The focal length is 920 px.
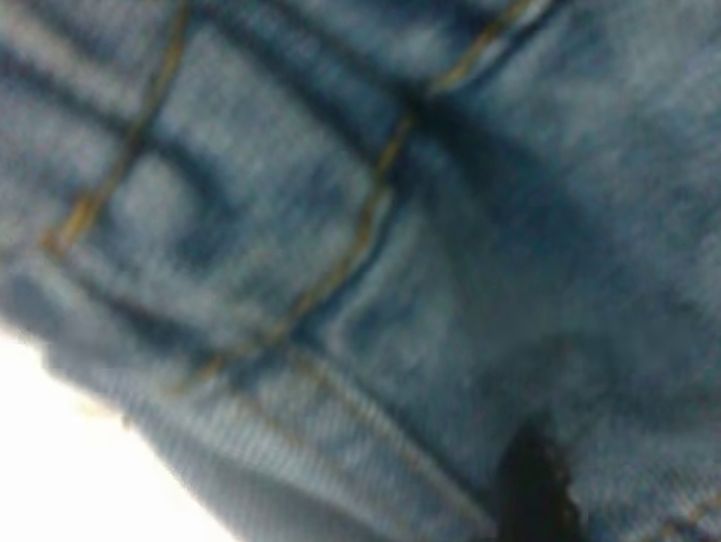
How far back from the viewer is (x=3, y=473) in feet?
0.569

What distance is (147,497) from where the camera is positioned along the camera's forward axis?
17.1cm

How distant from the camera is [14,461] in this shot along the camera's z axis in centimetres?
17.2

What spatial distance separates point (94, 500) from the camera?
0.173 meters

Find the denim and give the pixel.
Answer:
[665, 187]
